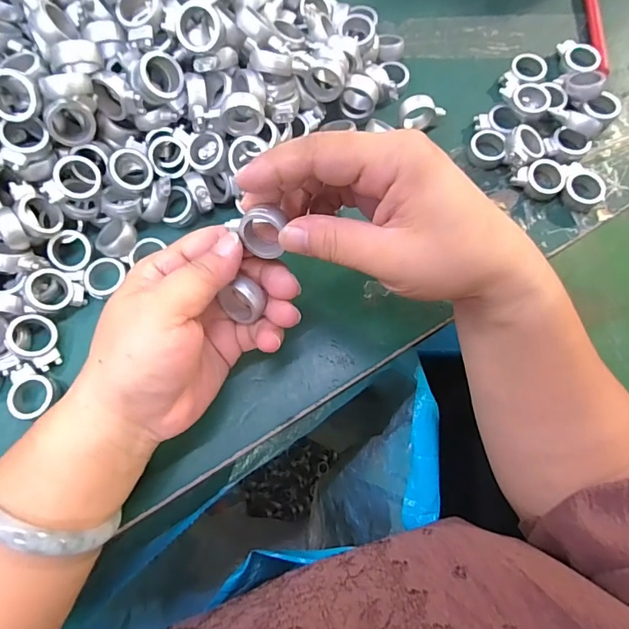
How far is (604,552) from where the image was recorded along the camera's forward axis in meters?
0.217

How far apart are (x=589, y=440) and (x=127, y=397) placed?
0.753ft

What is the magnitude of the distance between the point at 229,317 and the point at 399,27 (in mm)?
275

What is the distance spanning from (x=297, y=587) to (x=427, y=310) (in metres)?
0.172

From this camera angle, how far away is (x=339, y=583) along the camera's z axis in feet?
0.780

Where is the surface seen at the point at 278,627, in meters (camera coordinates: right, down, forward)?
(-0.017, 0.153, 0.218)

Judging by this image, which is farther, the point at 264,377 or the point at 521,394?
the point at 264,377

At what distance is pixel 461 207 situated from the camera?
18.3cm

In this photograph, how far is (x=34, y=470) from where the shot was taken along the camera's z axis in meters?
0.191

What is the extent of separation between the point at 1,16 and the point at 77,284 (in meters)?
0.160

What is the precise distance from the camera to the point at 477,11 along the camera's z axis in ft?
1.165

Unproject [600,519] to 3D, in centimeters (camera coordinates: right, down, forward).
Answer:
(14.8, 10.6, 23.1)

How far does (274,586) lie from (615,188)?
1.103 ft

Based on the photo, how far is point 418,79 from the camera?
0.339 meters

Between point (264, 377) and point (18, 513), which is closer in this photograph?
point (18, 513)

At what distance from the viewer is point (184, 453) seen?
0.851ft

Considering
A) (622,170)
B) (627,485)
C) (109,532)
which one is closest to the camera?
(109,532)

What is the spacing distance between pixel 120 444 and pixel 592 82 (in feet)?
1.221

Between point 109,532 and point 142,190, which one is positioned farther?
point 142,190

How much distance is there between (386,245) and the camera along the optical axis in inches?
7.50

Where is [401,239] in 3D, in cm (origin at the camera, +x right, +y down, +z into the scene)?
(3.7, -3.2, 18.8)

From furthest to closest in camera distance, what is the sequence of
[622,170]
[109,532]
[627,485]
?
1. [622,170]
2. [627,485]
3. [109,532]

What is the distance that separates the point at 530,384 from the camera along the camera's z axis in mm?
230
